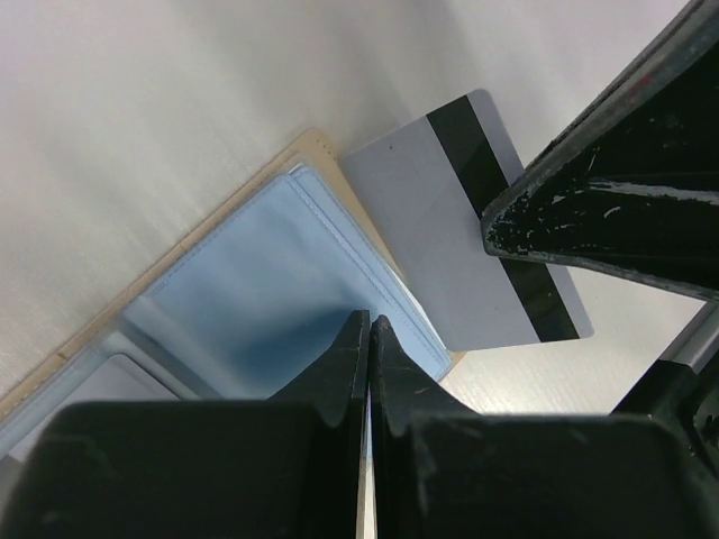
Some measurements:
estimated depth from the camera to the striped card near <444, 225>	0.139 meters
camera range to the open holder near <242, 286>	0.135 meters
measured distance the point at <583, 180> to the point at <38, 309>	0.146 meters
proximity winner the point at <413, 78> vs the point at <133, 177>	the point at <133, 177>
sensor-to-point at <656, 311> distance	0.227 meters
